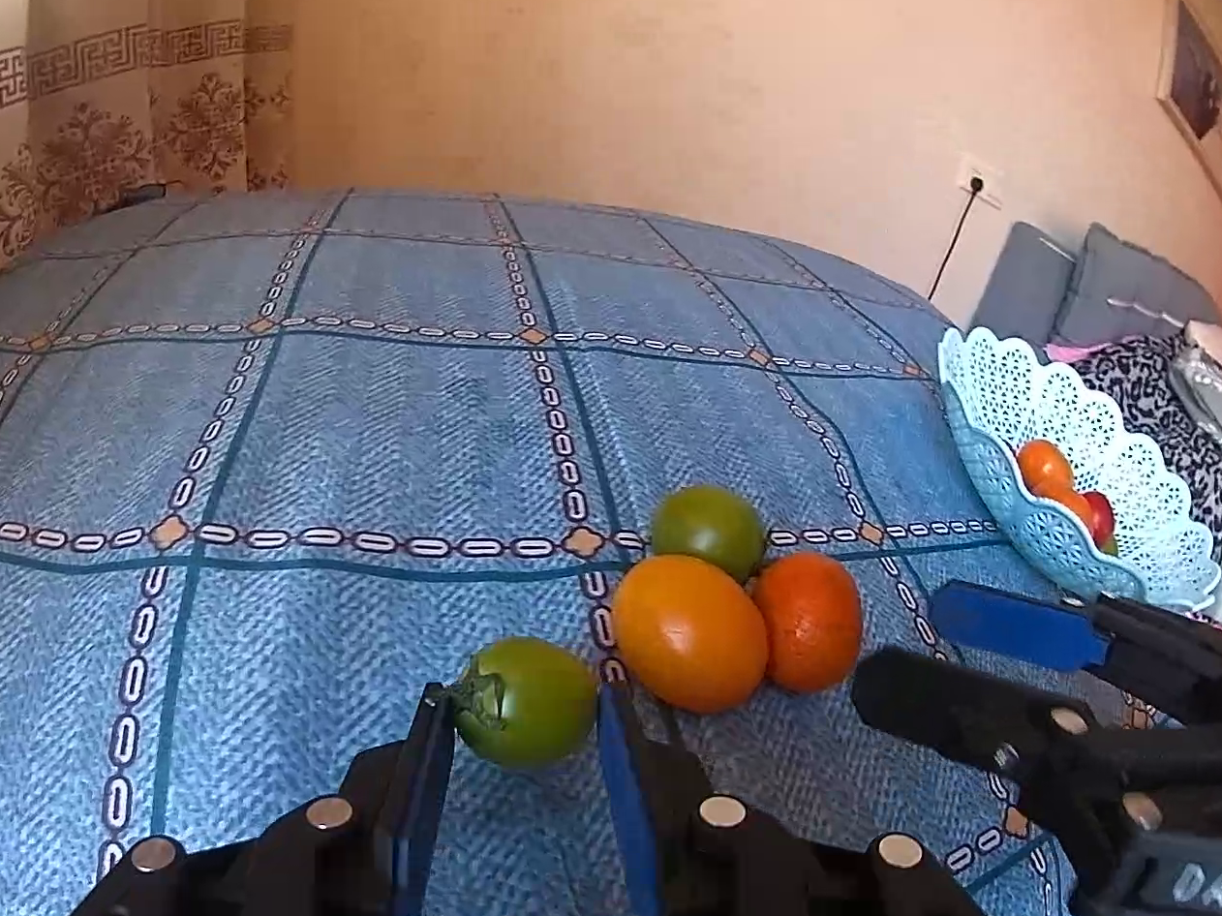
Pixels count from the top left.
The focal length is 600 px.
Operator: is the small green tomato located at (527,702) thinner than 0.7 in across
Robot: No
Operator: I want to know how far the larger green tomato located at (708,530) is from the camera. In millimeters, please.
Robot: The larger green tomato located at (708,530) sits about 163 mm away.
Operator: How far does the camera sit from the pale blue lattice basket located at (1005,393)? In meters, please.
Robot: Close to 0.282 m.
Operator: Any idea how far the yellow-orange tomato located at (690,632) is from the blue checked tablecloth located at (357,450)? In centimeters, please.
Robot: About 12.5 cm apart.
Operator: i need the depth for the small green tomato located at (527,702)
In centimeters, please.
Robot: About 11.2 cm from the camera.
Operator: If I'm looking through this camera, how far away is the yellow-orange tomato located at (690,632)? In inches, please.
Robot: That's 5.4 in.
